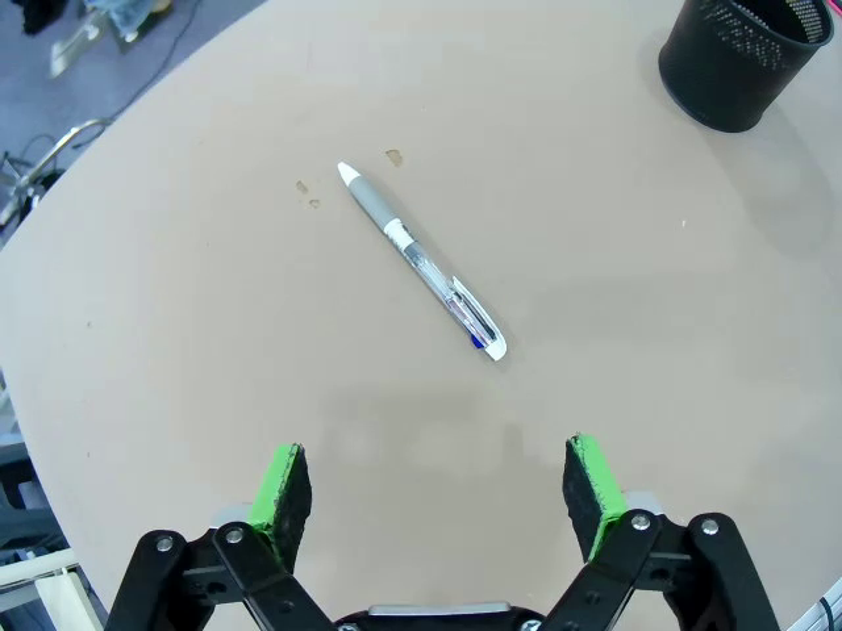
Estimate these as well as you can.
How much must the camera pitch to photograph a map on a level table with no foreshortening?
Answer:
roughly 11 deg
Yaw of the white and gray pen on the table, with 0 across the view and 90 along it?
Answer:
roughly 51 deg
